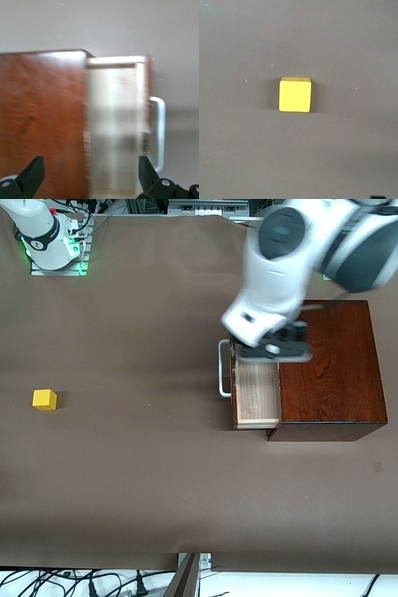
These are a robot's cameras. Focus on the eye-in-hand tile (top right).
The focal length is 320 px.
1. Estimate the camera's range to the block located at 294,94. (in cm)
50.0cm
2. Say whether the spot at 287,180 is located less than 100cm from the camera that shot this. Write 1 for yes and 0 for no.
1
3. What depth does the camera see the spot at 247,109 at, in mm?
562mm
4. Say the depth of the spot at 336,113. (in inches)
22.0in
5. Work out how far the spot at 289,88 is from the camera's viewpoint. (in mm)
498mm
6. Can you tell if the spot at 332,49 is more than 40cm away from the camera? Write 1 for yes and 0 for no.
1
